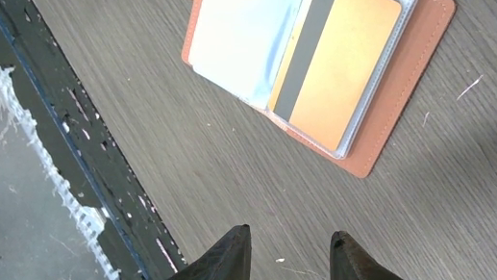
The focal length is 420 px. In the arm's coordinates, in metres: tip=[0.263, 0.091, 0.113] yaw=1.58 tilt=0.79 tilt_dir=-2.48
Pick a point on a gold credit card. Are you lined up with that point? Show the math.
Gold credit card: pixel (348, 14)
Where the gripper would land if lowered vertically: (387, 177)
Error right in the picture ≈ -0.021 m
Error up in the picture ≈ 0.085 m
Picture right, in the arm's axes = (cos(yaw), sin(yaw)) = (cos(1.58), sin(1.58)) = (-0.009, 1.000)
Picture up, in the arm's axes = (-sin(yaw), cos(yaw)) = (-1.000, -0.009)
Move = error right · picture right + error up · picture up = -0.021 · (-0.009, 1.000) + 0.085 · (-1.000, -0.009) = (-0.085, -0.022) m
Goal = tip + move = (0.263, 0.091) + (-0.085, -0.022) = (0.178, 0.069) m
Distance to move = √((-0.085)² + (-0.022)²) = 0.088 m
Lined up (within 0.02 m)? 0.088 ≥ 0.02, so no
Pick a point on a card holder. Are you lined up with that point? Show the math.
Card holder: pixel (433, 10)
Where the gripper would land if lowered vertically: (387, 177)
Error right in the picture ≈ 0.020 m
Error up in the picture ≈ 0.087 m
Picture right, in the arm's axes = (cos(yaw), sin(yaw)) = (cos(1.58), sin(1.58)) = (-0.009, 1.000)
Picture up, in the arm's axes = (-sin(yaw), cos(yaw)) = (-1.000, -0.009)
Move = error right · picture right + error up · picture up = 0.020 · (-0.009, 1.000) + 0.087 · (-1.000, -0.009) = (-0.087, 0.019) m
Goal = tip + move = (0.263, 0.091) + (-0.087, 0.019) = (0.176, 0.110) m
Distance to move = √((-0.087)² + 0.019²) = 0.089 m
Lined up (within 0.02 m)? 0.089 ≥ 0.02, so no
